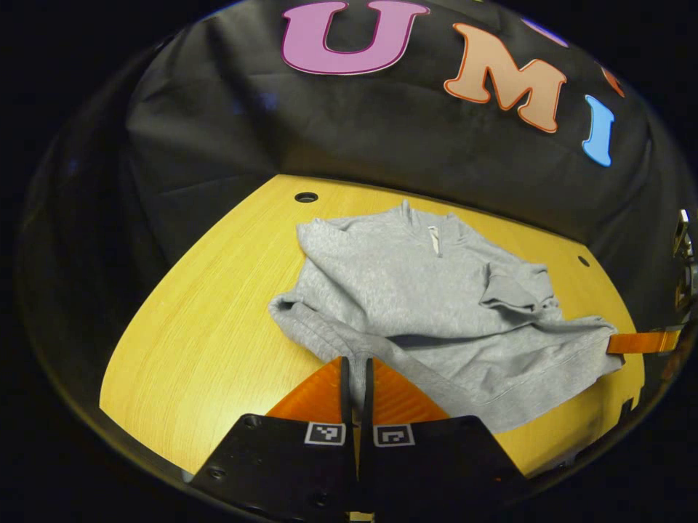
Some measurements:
real distance the spot at <445, 248> to the spot at <209, 126> (cm)	60
the spot at <308, 210> camera depth (cm)	47
point-to-point distance the spot at <268, 364>–the spot at <263, 195> (cm)	44
the spot at <263, 195> depth (cm)	52
range the spot at <308, 210> to the spot at <334, 177> (cm)	15
the spot at <334, 177> z distance from camera (cm)	55
